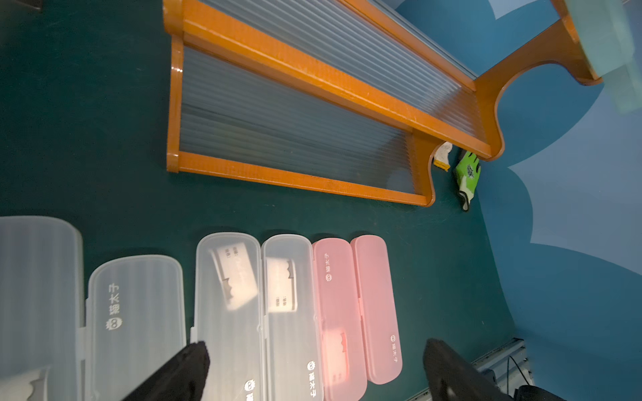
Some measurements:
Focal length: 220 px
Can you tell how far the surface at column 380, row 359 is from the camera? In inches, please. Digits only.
13.7
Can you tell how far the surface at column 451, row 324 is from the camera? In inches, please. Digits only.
18.5
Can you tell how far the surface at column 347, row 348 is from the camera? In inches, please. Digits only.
12.7
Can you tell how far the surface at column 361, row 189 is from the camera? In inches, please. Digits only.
15.4
